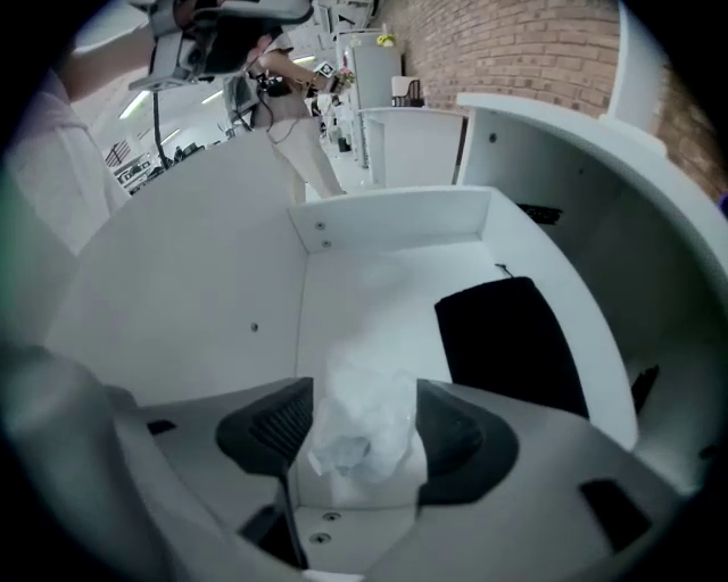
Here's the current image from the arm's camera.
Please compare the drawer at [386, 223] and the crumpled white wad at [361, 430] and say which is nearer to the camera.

crumpled white wad

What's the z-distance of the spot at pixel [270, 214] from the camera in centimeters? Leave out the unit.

15.9

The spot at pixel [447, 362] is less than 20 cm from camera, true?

Yes

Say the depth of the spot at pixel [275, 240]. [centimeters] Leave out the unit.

16.9

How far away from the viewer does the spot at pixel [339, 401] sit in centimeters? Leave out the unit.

15.5

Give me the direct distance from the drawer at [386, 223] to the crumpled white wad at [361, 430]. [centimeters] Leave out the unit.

25.2

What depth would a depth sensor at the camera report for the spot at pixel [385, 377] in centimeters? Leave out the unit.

16.4

